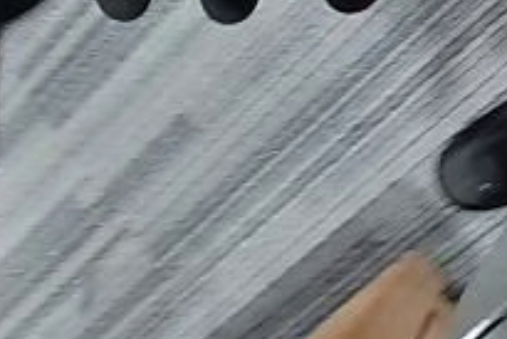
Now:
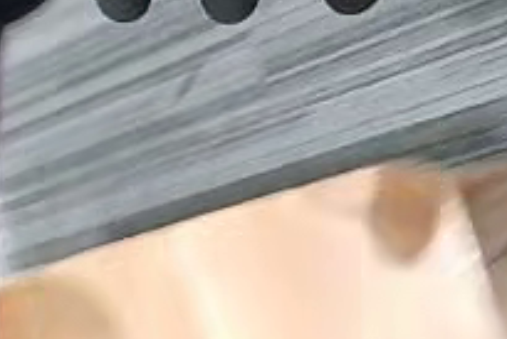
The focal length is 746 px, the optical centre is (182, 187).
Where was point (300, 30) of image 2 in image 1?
[170, 205]
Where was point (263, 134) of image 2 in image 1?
[174, 311]
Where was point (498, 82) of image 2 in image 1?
[359, 190]
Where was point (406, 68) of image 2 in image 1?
[276, 205]
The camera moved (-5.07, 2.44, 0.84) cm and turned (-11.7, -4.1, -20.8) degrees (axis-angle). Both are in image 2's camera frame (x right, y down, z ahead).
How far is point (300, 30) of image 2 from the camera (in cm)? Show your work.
Match in image 1: (170, 205)
Lens distortion: small
Without the rotation = (170, 205) rotated by (11.7, 4.1, 20.8) degrees = (245, 59)
Shift in x = 245 - 300 = -55 px
Pixels from centre = 245 - 182 = 63 px
Depth = (focal length × move right - pixels from centre × move ahead) / shift = (746 × (-5.07) - 63 × 0.84) / (-55) = (-3782.22 - 52.92) / (-55) = -3835.14 / (-55) = 69.7 cm
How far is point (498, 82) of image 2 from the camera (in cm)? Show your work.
Match in image 1: (359, 190)
Lens distortion: small
Without the rotation = (359, 190) rotated by (11.7, 4.1, 20.8) degrees = (433, 113)
Shift in x = 433 - 498 = -65 px
Pixels from centre = 433 - 182 = 251 px
Depth = (focal length × move right - pixels from centre × move ahead) / shift = (746 × (-5.07) - 251 × 0.84) / (-65) = (-3782.22 - 210.84) / (-65) = -3993.06 / (-65) = 61.4 cm
